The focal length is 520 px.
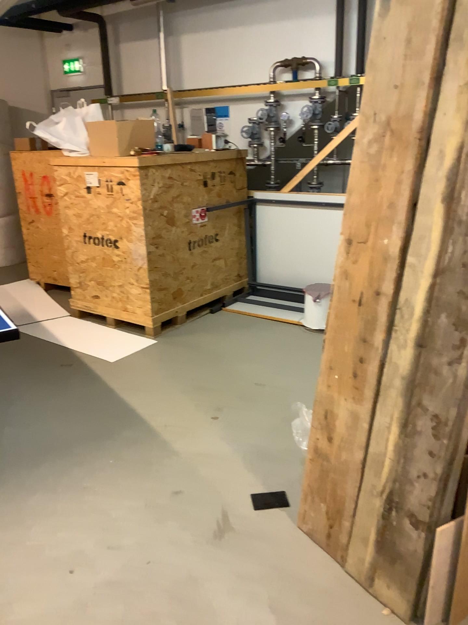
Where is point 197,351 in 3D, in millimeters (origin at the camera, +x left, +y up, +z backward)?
(262, -339, -3820)

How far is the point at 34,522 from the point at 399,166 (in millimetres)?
1977

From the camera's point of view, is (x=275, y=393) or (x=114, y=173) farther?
(x=114, y=173)

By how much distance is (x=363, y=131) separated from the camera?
5.65ft

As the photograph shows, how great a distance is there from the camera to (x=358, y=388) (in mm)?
1788

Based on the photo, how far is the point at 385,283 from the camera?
5.49ft

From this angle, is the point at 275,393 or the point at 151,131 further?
the point at 151,131

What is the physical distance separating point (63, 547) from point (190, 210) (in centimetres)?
290

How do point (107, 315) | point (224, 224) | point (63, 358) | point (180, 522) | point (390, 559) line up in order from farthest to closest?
point (224, 224)
point (107, 315)
point (63, 358)
point (180, 522)
point (390, 559)

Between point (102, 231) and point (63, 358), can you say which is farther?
point (102, 231)

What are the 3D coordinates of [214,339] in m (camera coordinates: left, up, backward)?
(0.14, -0.26, -4.03)

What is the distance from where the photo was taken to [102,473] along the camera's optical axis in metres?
2.46

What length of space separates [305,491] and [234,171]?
131 inches

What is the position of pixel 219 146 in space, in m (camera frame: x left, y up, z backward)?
(0.13, 1.47, -4.79)

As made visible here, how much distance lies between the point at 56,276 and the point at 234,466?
10.1 ft

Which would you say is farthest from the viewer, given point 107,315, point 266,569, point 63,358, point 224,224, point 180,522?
point 224,224

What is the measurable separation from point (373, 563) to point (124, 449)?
137 cm

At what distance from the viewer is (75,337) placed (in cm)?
411

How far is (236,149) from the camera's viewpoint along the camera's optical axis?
15.8 ft

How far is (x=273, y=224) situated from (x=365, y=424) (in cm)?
334

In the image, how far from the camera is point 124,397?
3170mm

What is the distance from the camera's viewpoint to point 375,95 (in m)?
1.69

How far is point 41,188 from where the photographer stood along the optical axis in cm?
448
